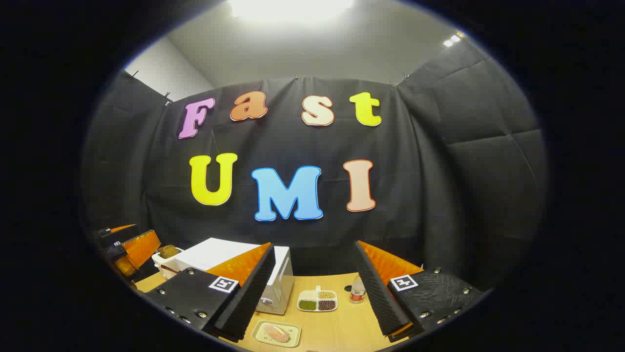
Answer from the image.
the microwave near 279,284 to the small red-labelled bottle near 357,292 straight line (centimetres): 26.1
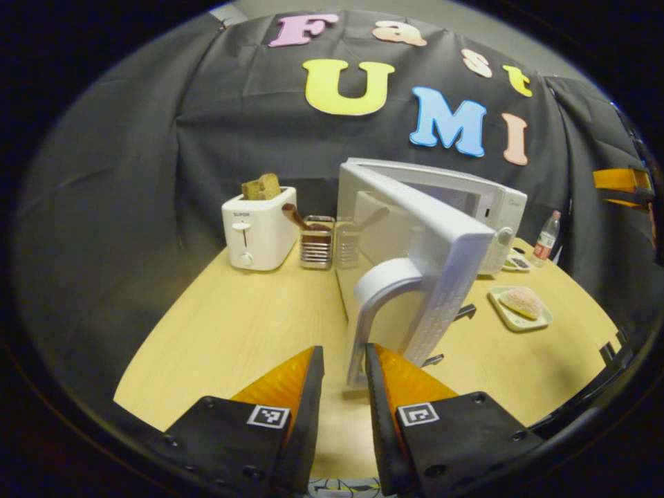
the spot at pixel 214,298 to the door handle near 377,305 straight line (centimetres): 38.5
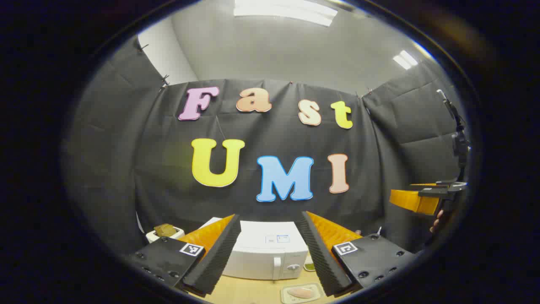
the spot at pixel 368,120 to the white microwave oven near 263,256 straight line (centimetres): 132.8
